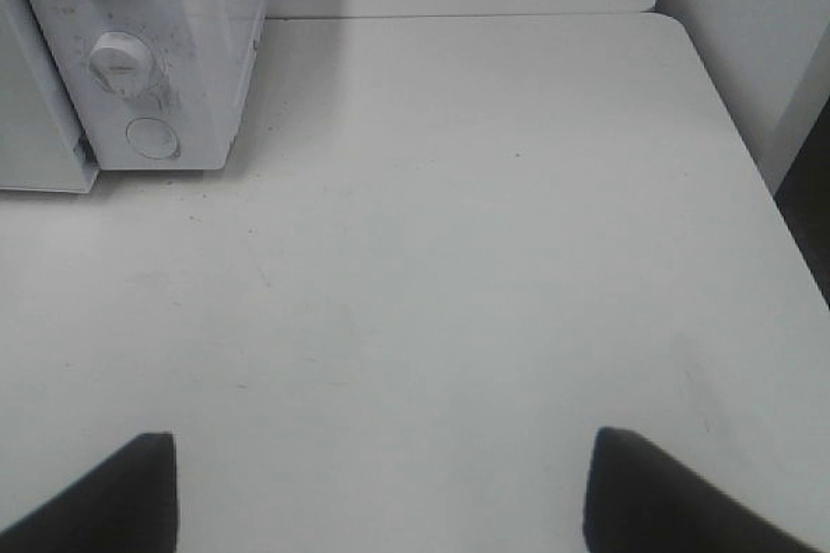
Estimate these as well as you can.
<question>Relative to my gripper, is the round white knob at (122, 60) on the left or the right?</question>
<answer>Left</answer>
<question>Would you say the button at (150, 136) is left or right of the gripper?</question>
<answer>Left</answer>
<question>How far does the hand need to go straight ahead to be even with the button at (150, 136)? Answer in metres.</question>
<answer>0.409 metres</answer>
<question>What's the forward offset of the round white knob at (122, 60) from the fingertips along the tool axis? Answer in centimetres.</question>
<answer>36.0 centimetres</answer>
